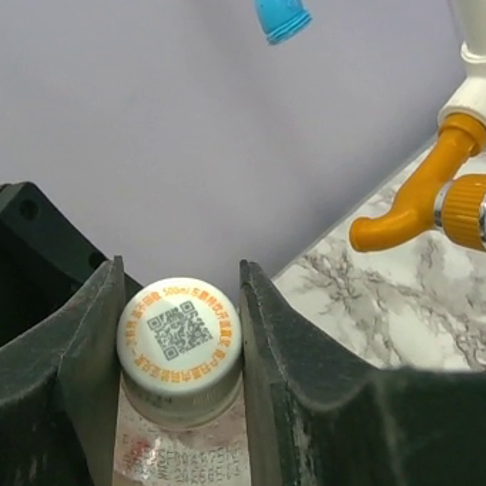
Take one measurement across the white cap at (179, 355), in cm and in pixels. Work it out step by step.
Real span: about 3.2 cm
Opposite edges: (179, 278), (179, 428)
Span in pixels = 428 - 278 = 150 px
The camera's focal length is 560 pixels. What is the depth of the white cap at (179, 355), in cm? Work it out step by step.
Distance = focal length * real span / span in pixels = 560 * 3.2 / 150 = 11.9 cm
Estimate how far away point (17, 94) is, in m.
0.532
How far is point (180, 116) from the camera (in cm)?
61.9
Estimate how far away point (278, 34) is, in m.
0.218
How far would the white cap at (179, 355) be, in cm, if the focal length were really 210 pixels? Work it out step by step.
Distance = focal length * real span / span in pixels = 210 * 3.2 / 150 = 4.5 cm
